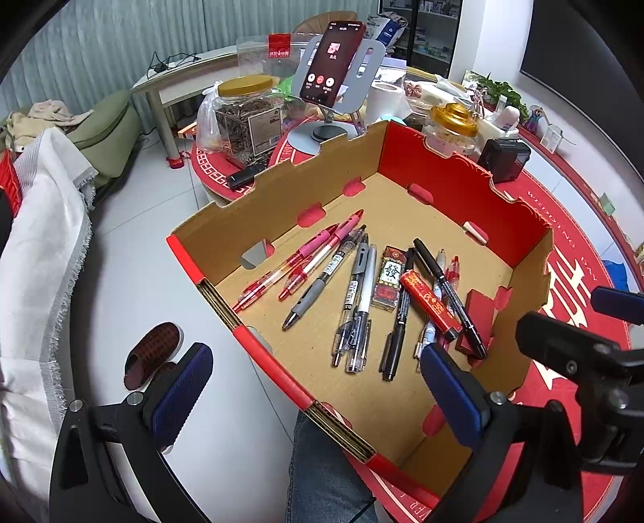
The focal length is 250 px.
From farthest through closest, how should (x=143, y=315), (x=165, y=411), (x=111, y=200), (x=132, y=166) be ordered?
1. (x=132, y=166)
2. (x=111, y=200)
3. (x=143, y=315)
4. (x=165, y=411)

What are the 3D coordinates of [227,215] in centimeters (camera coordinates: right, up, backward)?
(-7.3, 4.9, -19.1)

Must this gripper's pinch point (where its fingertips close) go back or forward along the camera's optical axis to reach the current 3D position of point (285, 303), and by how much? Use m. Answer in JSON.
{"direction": "forward", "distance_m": 0.093}

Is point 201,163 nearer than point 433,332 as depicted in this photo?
No

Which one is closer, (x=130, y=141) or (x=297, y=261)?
(x=297, y=261)

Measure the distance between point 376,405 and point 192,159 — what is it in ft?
2.066

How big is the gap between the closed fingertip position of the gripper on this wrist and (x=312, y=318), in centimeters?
8.6

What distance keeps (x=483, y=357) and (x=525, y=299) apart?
68mm

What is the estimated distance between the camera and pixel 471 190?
0.787ft

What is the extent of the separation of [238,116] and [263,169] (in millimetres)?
116

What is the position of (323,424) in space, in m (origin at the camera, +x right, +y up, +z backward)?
(0.004, -0.074, -0.106)

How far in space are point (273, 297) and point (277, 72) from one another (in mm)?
481

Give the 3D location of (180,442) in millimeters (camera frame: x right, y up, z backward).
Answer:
(-368, -458, -484)

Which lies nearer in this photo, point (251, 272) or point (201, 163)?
point (251, 272)

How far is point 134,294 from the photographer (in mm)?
705

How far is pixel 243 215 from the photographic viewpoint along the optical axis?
0.677 feet

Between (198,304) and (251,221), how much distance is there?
1.944 feet

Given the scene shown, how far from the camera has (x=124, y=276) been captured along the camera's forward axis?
29.26 inches

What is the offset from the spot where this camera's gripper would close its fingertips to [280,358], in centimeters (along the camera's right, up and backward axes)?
(-2.9, -3.5, -6.7)

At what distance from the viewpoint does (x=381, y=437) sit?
0.162 meters

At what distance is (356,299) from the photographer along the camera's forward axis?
219 mm

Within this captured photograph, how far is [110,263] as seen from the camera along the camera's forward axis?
772mm

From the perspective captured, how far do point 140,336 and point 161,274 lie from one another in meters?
0.235

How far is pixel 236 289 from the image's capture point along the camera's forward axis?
0.231m

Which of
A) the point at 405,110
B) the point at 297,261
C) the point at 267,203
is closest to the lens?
the point at 267,203

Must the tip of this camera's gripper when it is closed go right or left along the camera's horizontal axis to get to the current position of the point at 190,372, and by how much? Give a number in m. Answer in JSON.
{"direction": "left", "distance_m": 0.050}

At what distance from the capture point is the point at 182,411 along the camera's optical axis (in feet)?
0.235
